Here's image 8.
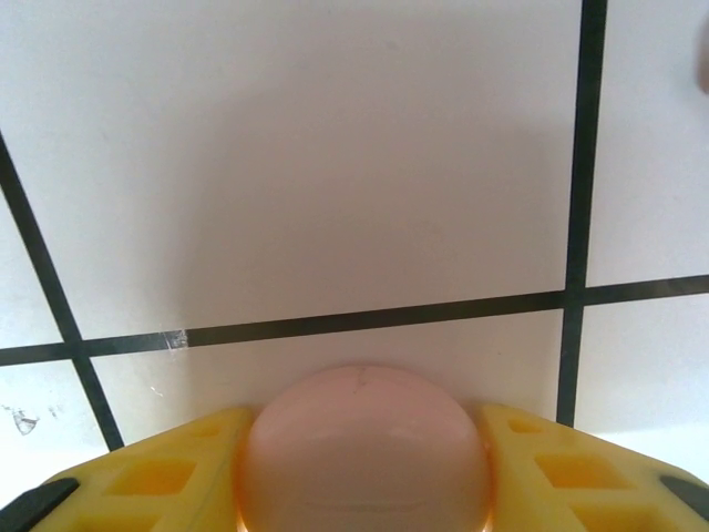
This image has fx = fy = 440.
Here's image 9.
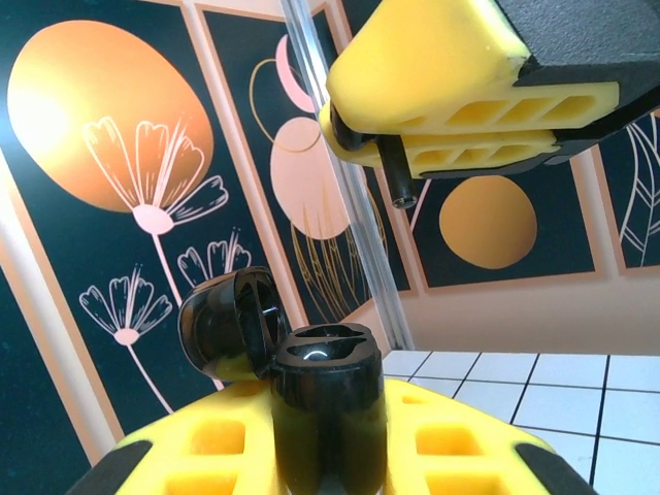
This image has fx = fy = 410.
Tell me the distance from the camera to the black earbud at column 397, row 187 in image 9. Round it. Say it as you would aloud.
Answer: Ten centimetres
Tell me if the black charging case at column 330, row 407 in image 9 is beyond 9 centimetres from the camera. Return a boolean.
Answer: False
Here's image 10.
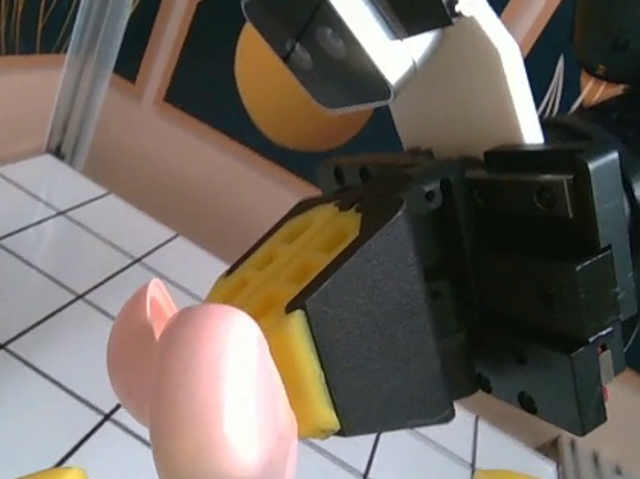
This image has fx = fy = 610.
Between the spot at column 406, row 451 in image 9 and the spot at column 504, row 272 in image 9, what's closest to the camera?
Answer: The spot at column 406, row 451 in image 9
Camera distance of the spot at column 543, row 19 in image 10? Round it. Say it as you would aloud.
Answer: Sixty-two centimetres
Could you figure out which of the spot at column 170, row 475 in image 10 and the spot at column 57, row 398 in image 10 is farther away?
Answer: The spot at column 57, row 398 in image 10
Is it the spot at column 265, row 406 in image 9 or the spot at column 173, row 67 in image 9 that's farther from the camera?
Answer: The spot at column 173, row 67 in image 9
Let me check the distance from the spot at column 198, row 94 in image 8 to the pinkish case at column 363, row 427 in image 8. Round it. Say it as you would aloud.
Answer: Six centimetres
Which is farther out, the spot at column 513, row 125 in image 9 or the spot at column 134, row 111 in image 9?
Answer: The spot at column 134, row 111 in image 9
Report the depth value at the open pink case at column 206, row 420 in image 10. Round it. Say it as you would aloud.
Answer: Ten centimetres
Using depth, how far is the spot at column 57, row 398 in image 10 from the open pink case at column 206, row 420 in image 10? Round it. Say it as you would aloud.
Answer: Thirty-eight centimetres
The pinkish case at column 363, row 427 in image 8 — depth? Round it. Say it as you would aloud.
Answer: Eight centimetres
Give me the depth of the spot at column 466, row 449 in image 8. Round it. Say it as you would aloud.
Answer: Eight centimetres
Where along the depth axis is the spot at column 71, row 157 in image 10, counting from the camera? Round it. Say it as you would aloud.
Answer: Seventy-eight centimetres
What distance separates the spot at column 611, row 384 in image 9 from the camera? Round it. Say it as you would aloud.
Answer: Fifty-six centimetres
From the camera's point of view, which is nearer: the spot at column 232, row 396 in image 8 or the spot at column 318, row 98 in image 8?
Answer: The spot at column 318, row 98 in image 8
